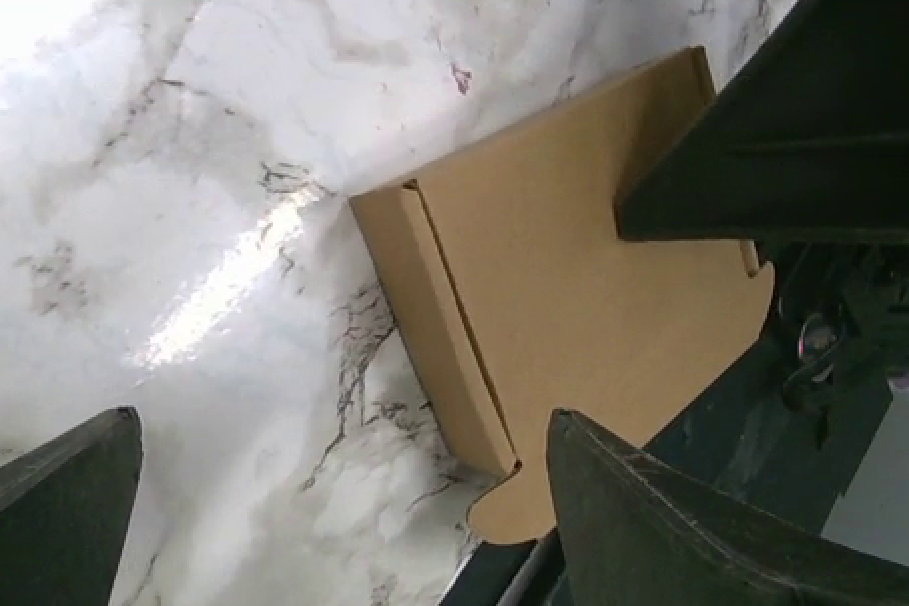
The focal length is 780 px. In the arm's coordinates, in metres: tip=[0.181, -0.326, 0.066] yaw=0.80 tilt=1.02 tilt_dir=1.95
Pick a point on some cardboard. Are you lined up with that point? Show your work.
Cardboard: pixel (531, 311)
Going straight down, the gripper lands at: (230, 409)
Error right in the picture: about 0.075 m
Error up in the picture: about 0.024 m
Picture right, in the arm's axes = (cos(yaw), sin(yaw)) = (cos(0.80), sin(0.80)) = (0.697, 0.717)
Picture up, in the arm's axes = (-sin(yaw), cos(yaw)) = (-0.717, 0.697)
Move = error right * picture right + error up * picture up = 0.075 * (0.697, 0.717) + 0.024 * (-0.717, 0.697) = (0.035, 0.071) m
Target = tip + move = (0.181, -0.326) + (0.035, 0.071) = (0.216, -0.255) m
Distance to move = sqrt(0.035^2 + 0.071^2) = 0.079 m
Lined up (within 0.02 m)? 0.079 >= 0.02, so no
